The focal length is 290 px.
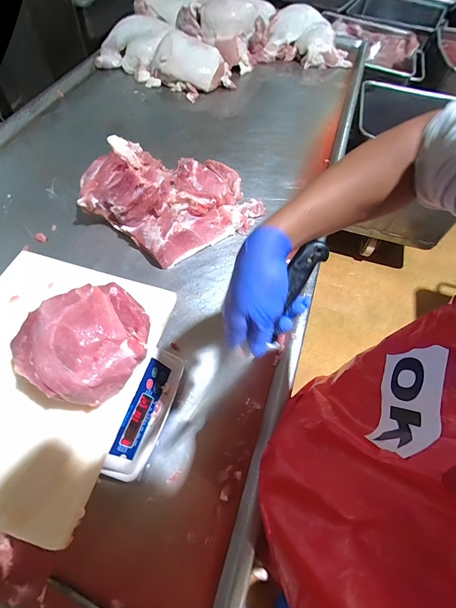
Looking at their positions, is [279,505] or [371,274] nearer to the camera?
[279,505]

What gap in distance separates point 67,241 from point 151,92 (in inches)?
31.73

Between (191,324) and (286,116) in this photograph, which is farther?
(286,116)

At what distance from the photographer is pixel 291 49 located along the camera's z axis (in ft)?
4.308

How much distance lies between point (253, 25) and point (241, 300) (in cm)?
142.0

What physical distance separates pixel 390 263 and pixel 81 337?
1.975 metres

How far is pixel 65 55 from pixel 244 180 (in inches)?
55.68

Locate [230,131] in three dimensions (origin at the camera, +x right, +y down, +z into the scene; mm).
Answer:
(9, -597, 1015)

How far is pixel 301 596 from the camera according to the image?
24.9 cm

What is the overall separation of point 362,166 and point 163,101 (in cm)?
118.1

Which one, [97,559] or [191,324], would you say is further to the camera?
[191,324]

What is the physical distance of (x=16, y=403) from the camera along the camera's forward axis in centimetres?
41.7

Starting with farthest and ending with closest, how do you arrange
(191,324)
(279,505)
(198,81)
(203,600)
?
1. (198,81)
2. (191,324)
3. (203,600)
4. (279,505)

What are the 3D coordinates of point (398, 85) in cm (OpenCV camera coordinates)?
(105.7, -135.7, 182.2)

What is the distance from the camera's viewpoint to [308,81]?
133.3 centimetres

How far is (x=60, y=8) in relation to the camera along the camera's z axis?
144.1cm

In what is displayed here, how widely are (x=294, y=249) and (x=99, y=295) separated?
26.0 centimetres

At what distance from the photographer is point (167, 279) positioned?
2.441 feet

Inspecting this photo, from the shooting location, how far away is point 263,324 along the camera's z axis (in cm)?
30.9

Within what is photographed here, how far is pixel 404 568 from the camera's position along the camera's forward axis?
180 millimetres

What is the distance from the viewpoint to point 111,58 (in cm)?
121.5

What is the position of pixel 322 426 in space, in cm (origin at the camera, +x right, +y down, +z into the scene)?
(9.3, 12.1, 28.8)

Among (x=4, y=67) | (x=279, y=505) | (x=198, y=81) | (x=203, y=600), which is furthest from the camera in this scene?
(x=4, y=67)
